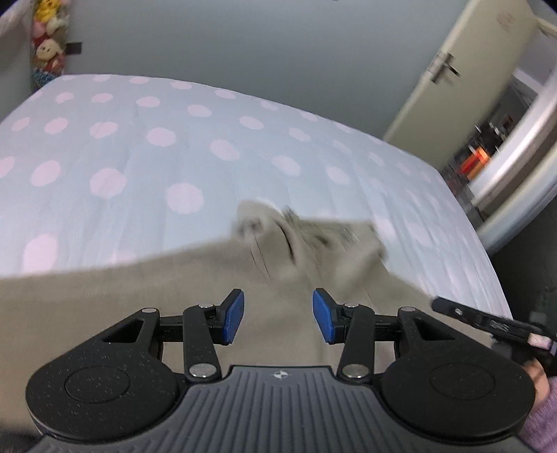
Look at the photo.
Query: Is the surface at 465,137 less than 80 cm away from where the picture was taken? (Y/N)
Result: N
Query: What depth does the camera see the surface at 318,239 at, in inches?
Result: 15.9 in
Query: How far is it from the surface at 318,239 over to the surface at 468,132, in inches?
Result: 76.7 in
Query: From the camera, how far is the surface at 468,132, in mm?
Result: 1511 mm
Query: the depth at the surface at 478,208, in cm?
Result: 226.9 cm
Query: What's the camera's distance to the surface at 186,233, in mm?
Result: 371 mm
